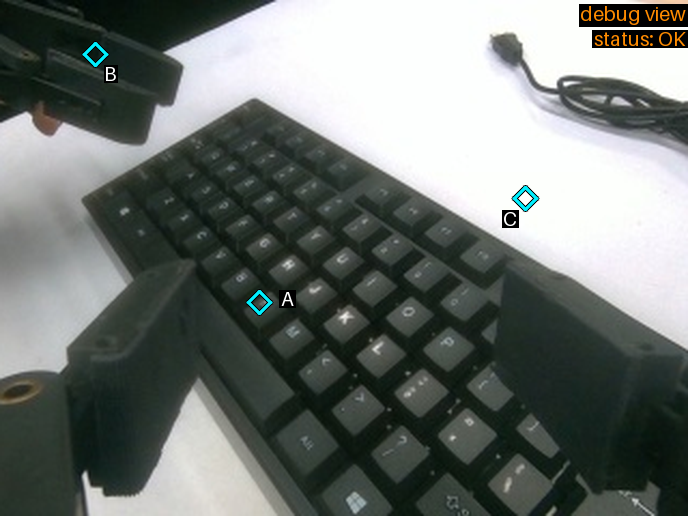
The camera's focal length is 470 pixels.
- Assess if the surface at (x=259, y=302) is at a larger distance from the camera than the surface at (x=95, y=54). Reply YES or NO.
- NO
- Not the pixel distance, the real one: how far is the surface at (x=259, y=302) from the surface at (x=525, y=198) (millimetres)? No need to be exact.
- 144 millimeters
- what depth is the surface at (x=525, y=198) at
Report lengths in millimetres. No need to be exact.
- 242 millimeters
